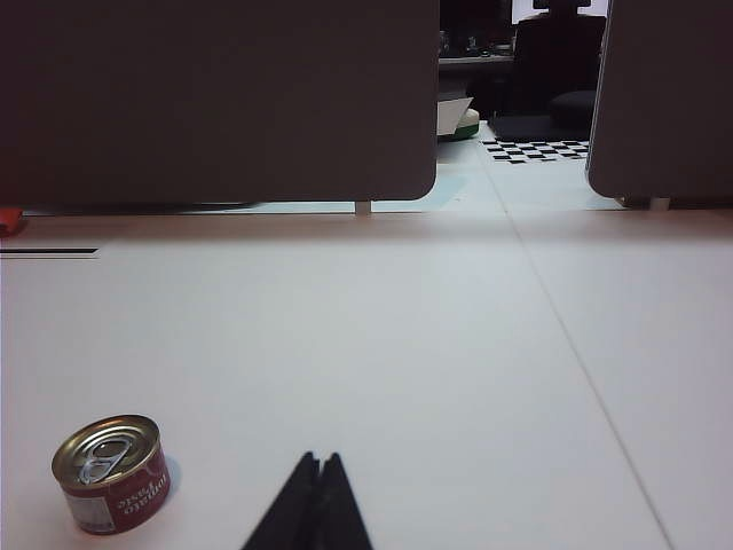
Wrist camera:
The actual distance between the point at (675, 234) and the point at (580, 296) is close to 22.3cm.
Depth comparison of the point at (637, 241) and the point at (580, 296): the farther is the point at (637, 241).
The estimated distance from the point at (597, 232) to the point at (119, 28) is 63.0cm.
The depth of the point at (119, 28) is 62.8cm.
